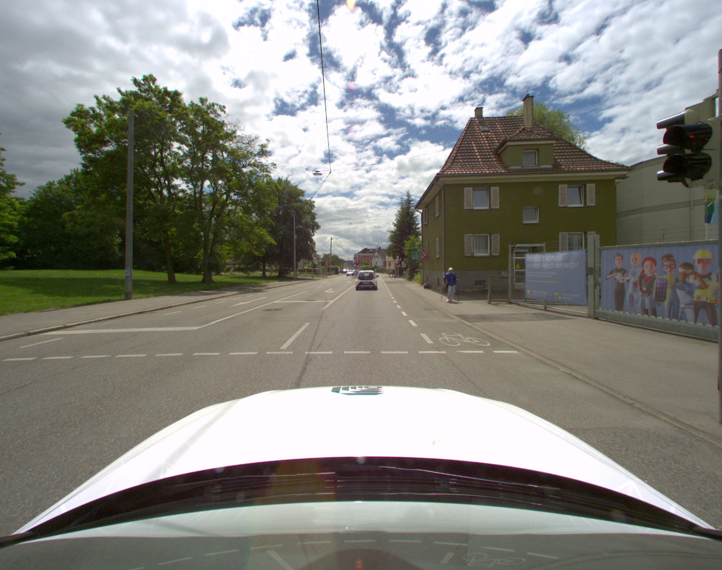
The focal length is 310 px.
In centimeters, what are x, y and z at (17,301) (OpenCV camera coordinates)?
(-1512, 72, 1334)

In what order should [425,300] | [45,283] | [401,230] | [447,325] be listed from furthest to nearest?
[401,230], [45,283], [425,300], [447,325]

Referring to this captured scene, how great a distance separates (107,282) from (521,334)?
28.9 m

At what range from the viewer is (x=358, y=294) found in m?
19.4

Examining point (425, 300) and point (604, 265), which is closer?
point (604, 265)

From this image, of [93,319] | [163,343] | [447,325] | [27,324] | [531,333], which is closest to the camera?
[163,343]

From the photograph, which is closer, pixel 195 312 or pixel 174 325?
pixel 174 325

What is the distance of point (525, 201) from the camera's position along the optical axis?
18.3m

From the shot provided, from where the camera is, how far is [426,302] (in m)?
14.6

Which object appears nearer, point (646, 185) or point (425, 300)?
point (425, 300)

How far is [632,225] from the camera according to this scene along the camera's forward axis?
28.6 meters

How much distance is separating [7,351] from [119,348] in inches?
96.5

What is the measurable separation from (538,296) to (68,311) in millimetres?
17833

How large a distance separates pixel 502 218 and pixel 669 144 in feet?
53.5

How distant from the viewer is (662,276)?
7446 mm

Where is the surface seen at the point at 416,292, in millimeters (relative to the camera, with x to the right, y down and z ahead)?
(3550, 429, 20438)

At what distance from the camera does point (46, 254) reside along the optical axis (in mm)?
44171

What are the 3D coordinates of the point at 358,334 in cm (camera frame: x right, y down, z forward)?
(-7, 115, 749)

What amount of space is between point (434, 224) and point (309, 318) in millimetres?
14692

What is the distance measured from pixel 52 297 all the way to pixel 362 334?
1686 cm

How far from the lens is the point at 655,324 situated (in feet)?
24.9

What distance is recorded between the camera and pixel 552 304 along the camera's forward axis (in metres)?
12.6

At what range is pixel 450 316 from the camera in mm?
10345
